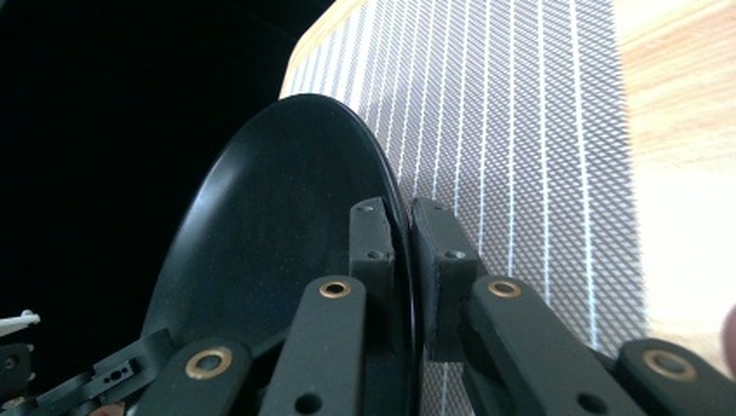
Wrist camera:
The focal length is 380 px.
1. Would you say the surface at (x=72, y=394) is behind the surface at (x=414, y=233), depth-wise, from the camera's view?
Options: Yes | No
Yes
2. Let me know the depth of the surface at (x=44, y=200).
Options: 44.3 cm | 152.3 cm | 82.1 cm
82.1 cm
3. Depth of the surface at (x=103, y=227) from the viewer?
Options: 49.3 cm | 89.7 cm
89.7 cm
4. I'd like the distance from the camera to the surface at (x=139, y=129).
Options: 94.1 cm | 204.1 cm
94.1 cm
